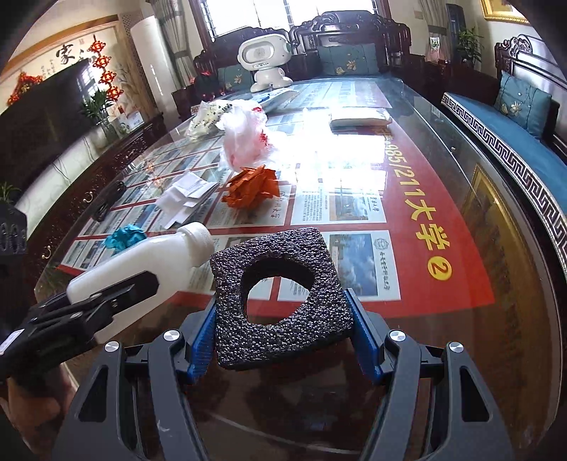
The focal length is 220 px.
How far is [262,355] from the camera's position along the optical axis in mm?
82

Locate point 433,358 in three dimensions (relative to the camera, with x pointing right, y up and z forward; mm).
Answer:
(58, -46, 59)

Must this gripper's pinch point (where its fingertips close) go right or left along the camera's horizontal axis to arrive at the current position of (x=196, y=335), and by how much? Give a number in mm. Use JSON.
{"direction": "left", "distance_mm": 36}

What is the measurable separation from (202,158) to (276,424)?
44.6 cm

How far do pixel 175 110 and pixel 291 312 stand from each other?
8.193ft

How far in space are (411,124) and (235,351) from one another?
487mm

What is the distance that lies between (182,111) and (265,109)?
5.652ft

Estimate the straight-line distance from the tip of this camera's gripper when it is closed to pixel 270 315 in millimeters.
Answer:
41

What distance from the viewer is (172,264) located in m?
0.149

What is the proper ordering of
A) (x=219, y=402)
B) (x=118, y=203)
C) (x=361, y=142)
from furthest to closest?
(x=118, y=203) → (x=361, y=142) → (x=219, y=402)

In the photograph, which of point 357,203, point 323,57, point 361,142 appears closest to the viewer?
point 357,203

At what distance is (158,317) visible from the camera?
0.580ft

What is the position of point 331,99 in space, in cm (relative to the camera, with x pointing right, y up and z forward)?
(15.0, 41.7, 54.8)

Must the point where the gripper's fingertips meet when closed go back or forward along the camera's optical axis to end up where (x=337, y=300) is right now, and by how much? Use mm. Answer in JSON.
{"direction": "back", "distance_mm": 31}

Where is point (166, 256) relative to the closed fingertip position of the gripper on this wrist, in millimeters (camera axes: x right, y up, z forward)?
(-86, 23, 16)

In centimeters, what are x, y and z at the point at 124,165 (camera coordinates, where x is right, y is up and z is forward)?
(-127.7, 59.0, 135.9)

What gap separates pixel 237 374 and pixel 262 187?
185 millimetres

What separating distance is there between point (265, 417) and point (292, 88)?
104.9 cm

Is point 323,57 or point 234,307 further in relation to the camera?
point 323,57

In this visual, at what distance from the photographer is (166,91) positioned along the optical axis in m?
1.778

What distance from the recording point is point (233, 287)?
0.104 m

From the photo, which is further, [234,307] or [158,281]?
[158,281]

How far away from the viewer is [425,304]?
135mm

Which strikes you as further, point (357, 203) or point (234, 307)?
point (357, 203)

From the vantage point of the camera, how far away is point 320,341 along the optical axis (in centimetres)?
8.6

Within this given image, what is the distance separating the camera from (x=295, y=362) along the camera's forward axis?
5.22 inches

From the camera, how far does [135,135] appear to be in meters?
1.406
